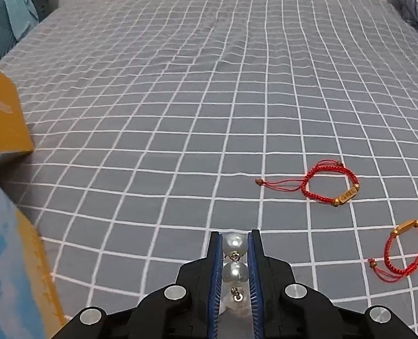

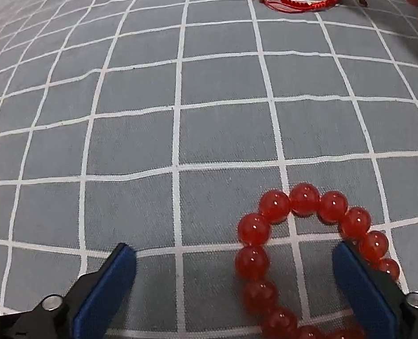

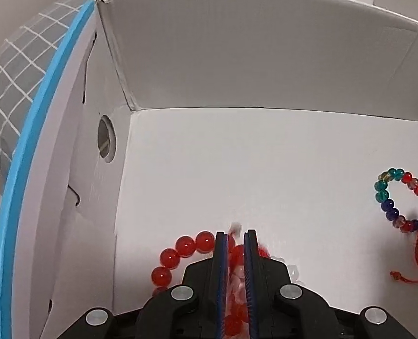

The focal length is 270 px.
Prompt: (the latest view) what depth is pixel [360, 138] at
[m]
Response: 0.231 meters

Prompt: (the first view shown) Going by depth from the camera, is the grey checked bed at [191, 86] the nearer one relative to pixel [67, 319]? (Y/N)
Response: N

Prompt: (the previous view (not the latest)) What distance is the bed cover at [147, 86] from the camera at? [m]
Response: 0.153 meters

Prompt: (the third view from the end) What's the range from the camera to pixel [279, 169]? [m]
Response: 0.311 meters

